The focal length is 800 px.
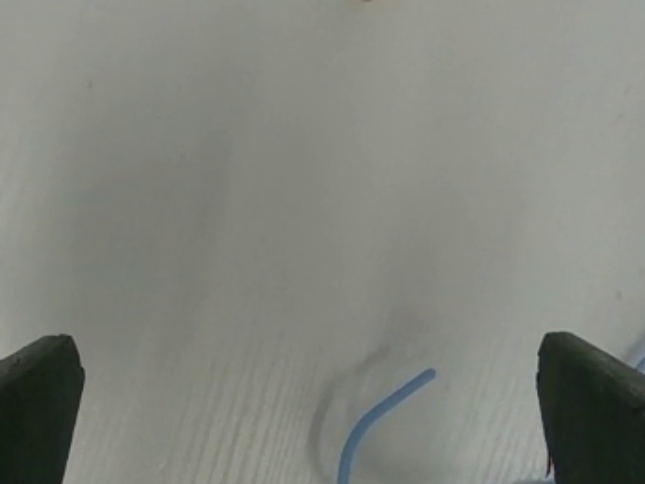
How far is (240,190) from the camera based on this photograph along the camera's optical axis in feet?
0.88

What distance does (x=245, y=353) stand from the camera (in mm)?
268

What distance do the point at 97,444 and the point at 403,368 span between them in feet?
0.35

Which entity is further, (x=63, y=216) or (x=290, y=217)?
(x=290, y=217)

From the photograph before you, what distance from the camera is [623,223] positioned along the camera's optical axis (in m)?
0.32

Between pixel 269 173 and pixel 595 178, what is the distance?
0.429 feet

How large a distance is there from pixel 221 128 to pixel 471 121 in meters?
0.09

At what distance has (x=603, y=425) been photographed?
0.377 feet

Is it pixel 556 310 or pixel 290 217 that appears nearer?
pixel 290 217

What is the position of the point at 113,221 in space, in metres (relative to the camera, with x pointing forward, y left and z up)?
(0.254, 0.066, 0.006)

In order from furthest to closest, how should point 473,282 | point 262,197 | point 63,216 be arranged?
point 473,282 > point 262,197 > point 63,216

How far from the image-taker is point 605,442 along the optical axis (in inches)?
4.53

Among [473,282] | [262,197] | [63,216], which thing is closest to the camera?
[63,216]

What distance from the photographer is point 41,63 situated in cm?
24.7

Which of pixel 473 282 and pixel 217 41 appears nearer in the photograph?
pixel 217 41

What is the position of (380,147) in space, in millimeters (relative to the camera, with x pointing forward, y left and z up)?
(283, -20, 33)

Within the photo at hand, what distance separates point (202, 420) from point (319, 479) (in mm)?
47

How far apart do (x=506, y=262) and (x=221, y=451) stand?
0.12m

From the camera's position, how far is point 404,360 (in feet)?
0.94

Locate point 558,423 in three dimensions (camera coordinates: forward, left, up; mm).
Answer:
(136, -40, -31)

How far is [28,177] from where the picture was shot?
0.25 meters

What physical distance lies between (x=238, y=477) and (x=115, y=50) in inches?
5.71

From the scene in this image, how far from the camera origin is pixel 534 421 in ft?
1.00
